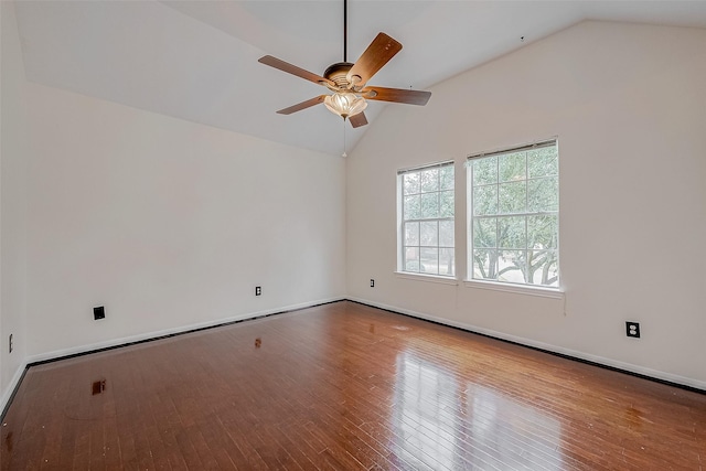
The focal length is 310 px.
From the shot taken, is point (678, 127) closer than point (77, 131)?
Yes

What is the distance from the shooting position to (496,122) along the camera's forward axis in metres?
3.46

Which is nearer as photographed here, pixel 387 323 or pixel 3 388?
pixel 3 388

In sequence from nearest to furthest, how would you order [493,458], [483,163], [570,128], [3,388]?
[493,458] < [3,388] < [570,128] < [483,163]

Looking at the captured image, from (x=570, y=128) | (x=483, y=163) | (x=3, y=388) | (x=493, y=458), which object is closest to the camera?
(x=493, y=458)

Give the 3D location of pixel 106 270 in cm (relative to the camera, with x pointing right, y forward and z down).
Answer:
(-257, 321, 37)

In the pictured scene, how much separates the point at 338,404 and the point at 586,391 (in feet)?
6.22

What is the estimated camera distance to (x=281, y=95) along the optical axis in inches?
149

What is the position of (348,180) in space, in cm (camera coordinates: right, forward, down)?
(-9, 544, -97)

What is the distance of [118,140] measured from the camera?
10.7 feet

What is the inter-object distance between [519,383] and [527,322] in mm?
967

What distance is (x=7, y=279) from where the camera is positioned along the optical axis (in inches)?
89.4

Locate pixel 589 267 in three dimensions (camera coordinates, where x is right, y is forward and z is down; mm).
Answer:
(2193, 2852, 297)

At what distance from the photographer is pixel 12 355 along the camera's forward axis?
242 cm

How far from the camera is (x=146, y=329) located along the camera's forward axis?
3463 mm

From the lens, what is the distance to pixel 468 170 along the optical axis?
375cm

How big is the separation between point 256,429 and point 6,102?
9.53 feet

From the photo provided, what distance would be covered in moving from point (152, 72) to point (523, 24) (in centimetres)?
364

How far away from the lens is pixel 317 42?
3104 mm

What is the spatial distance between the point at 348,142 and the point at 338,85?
306 centimetres

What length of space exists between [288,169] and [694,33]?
4323 millimetres

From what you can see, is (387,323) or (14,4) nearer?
(14,4)

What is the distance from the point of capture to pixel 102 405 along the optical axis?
2201 millimetres
